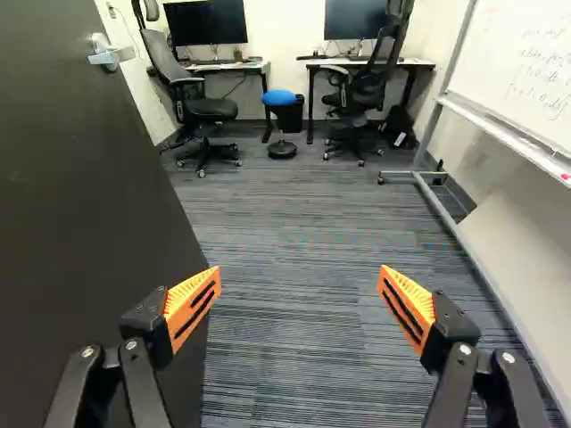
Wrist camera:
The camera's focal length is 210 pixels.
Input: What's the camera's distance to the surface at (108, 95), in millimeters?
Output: 477 millimeters
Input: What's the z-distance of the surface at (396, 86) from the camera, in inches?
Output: 99 inches
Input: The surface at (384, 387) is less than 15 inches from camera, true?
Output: No
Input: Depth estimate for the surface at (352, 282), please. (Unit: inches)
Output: 45 inches
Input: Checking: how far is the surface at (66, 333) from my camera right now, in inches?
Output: 12 inches
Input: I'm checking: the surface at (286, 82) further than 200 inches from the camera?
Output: No
